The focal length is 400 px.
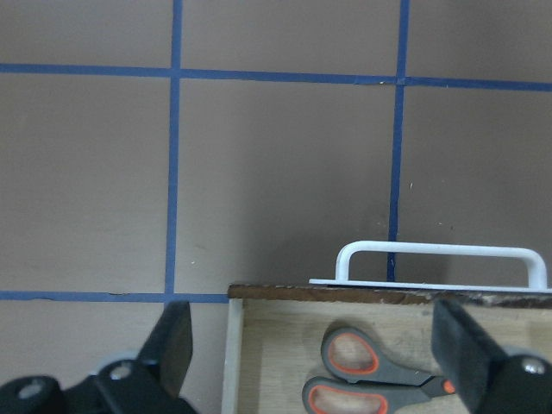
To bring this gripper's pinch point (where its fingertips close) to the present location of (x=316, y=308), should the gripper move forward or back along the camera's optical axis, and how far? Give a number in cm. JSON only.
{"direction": "forward", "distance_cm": 18.0}

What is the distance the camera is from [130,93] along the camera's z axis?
1.402 feet

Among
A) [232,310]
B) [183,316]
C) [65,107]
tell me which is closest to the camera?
[183,316]

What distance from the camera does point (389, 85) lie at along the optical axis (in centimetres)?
43.9

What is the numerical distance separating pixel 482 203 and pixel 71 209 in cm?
44.5

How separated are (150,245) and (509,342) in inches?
13.90

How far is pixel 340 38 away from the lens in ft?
1.43

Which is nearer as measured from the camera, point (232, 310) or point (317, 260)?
point (232, 310)

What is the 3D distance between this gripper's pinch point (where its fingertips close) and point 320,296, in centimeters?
11.7

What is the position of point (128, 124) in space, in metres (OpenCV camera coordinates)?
(-0.164, -0.086, 0.428)

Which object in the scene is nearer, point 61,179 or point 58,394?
point 58,394

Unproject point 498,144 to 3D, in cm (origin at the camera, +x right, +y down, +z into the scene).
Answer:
(23.8, -6.8, 44.5)

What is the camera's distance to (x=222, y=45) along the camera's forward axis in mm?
430

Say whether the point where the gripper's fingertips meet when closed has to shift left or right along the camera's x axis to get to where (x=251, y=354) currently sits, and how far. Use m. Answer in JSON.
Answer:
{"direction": "left", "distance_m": 0.037}

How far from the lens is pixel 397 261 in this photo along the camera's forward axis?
443 mm

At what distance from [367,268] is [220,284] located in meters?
0.16

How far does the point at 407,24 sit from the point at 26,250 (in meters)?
0.47

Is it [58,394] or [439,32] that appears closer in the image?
[58,394]

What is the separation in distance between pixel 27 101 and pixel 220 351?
1.099ft

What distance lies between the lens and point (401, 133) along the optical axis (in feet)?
1.44

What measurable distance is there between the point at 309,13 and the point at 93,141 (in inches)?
10.54

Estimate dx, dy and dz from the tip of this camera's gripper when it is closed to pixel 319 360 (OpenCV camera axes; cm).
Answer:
(1.9, 8.9, 17.3)

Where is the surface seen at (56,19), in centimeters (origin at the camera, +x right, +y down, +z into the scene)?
(-23.8, -19.6, 42.2)

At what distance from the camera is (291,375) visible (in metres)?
0.33

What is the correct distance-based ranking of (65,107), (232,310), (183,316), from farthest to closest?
(65,107)
(232,310)
(183,316)

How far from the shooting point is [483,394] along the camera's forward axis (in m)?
0.08

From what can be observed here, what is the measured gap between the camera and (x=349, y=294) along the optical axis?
27.4 centimetres
